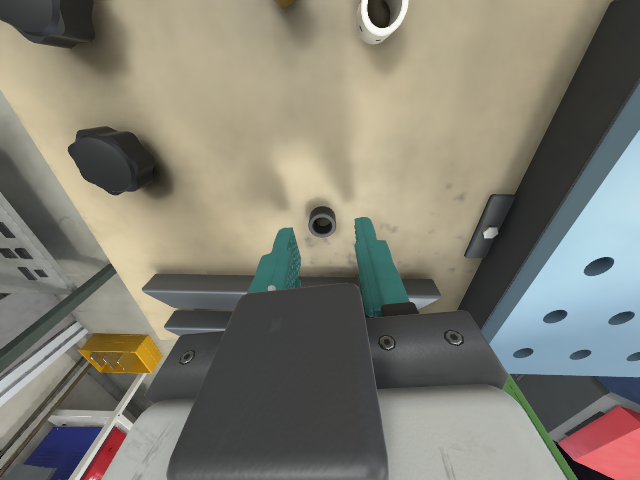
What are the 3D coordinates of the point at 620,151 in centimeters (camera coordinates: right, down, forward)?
(14.7, -4.3, 11.1)

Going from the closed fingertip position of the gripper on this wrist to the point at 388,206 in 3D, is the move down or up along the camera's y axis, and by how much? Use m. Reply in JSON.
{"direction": "up", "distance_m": 0.027}

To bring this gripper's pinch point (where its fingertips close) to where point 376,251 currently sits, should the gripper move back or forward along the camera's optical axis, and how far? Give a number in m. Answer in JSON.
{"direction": "back", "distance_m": 0.045}

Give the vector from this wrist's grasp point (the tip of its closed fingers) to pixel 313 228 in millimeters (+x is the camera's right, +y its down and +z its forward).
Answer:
(-9, -9, 22)

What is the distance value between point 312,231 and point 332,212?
0.022 m

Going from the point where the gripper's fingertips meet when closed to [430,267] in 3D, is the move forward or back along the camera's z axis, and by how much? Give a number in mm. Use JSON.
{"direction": "forward", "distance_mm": 58}

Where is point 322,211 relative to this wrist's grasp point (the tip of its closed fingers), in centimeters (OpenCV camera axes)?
(-0.2, -2.2, 1.7)

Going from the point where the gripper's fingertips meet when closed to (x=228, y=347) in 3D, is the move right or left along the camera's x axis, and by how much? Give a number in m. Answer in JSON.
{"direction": "left", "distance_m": 0.023}

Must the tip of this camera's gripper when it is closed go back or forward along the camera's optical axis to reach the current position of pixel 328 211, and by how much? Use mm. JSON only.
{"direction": "forward", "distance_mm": 20}

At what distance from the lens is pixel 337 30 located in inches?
4.96

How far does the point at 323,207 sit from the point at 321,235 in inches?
0.88

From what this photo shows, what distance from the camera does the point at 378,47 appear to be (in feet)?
0.425

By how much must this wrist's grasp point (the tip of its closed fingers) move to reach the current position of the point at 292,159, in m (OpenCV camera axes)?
(-0.024, -0.058, 0.006)

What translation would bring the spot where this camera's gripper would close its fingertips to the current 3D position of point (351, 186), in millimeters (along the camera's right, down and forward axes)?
(20, -41, 16)

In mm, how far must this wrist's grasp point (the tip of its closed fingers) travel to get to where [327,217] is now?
23

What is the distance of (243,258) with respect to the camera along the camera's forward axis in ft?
0.708

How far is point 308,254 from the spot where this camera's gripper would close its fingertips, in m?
0.057

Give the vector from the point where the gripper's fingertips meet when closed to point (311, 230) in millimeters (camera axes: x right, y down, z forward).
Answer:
(-11, -7, 22)

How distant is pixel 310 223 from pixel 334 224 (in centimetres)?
1.9

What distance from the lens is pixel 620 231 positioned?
0.134 metres
